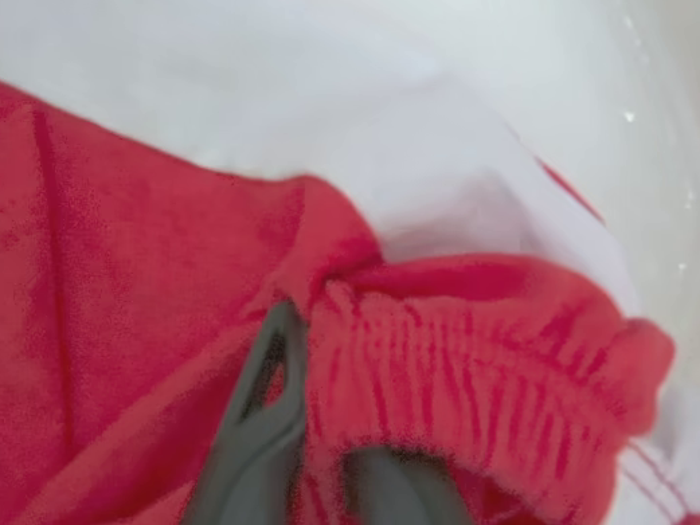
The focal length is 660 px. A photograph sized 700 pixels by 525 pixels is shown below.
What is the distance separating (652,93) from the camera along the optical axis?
14.2 cm

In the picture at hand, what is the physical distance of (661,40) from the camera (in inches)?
5.35

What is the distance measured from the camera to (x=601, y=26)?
5.52 inches

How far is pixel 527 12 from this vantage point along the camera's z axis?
0.466 ft

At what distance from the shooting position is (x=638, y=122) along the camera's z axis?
14.7 cm

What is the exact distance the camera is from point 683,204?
14.9cm

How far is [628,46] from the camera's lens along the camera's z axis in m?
0.140

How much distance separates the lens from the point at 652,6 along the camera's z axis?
0.133 m

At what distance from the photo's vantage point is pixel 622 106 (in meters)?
0.146
